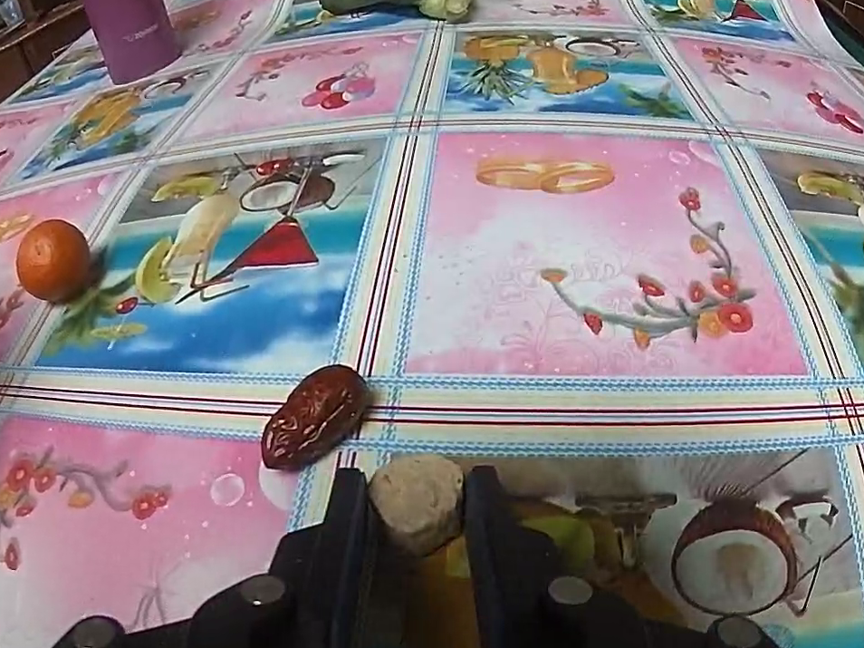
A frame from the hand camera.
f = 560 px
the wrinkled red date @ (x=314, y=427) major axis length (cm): 3.4
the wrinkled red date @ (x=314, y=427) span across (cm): 1.8
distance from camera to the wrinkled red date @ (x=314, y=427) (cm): 13.6
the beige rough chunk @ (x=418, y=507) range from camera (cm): 11.8
